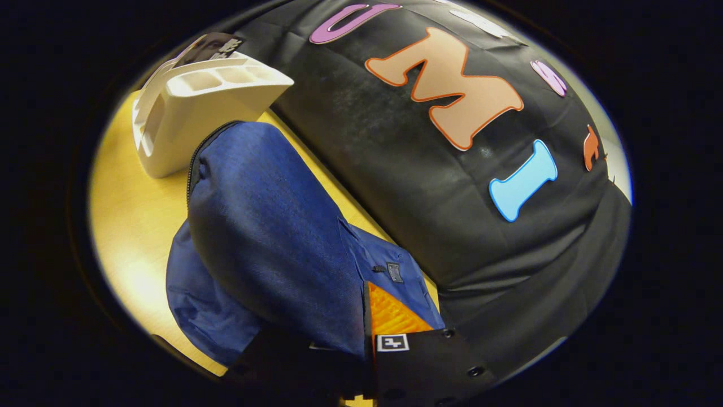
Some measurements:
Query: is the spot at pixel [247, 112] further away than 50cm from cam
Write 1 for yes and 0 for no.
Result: 0
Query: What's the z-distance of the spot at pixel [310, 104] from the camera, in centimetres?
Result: about 43.2cm
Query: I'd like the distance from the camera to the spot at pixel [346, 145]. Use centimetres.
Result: about 46.5cm
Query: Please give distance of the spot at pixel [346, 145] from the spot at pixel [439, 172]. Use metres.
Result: about 0.260m
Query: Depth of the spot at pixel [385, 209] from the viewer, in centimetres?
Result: about 52.0cm
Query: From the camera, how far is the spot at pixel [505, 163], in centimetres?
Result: about 35.7cm
